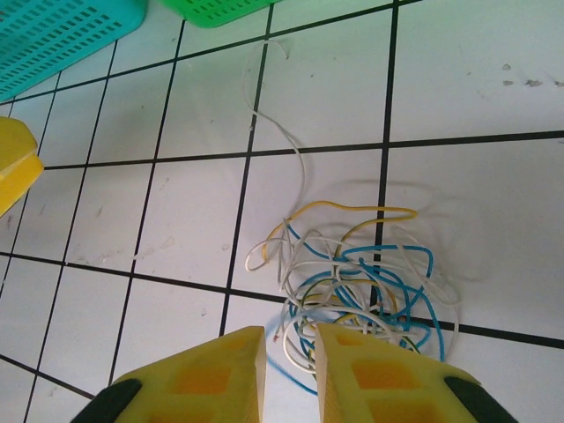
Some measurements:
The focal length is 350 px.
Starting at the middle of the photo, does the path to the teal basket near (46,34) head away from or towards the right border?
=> Away from.
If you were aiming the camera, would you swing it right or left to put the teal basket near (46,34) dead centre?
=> Left.
